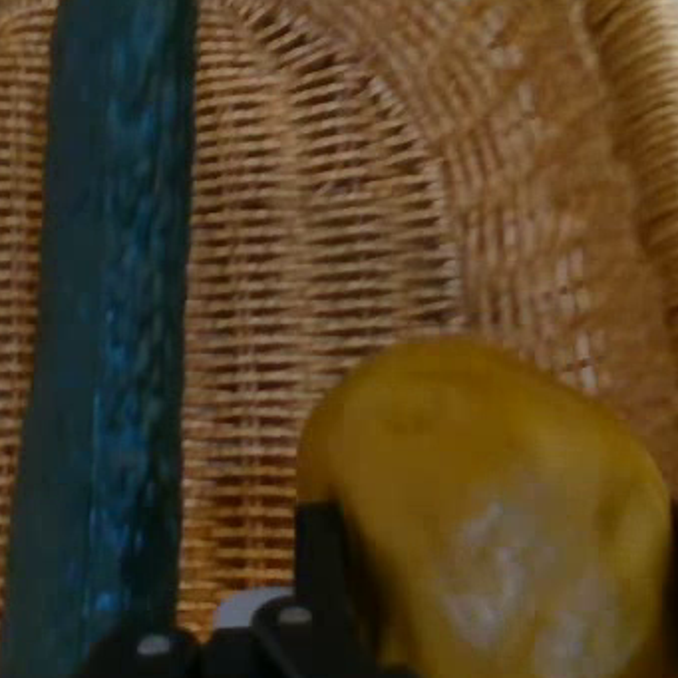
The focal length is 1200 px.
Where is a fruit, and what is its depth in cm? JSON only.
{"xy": [509, 535], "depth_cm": 16.3}
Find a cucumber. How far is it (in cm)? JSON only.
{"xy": [112, 315], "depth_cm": 27.3}
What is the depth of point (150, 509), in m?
0.268
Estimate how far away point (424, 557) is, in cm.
16.2
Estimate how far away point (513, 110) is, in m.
0.332
